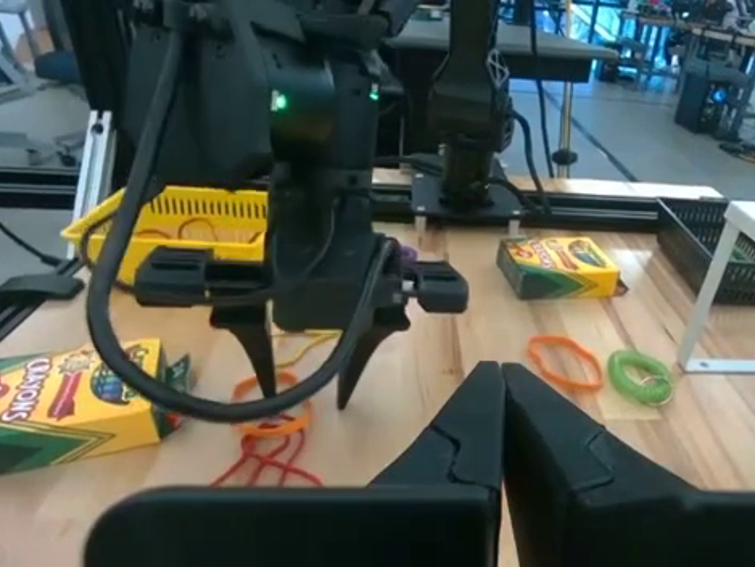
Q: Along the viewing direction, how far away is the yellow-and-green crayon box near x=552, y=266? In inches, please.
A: 18.8
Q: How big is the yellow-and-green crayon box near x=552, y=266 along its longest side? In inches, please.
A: 4.2
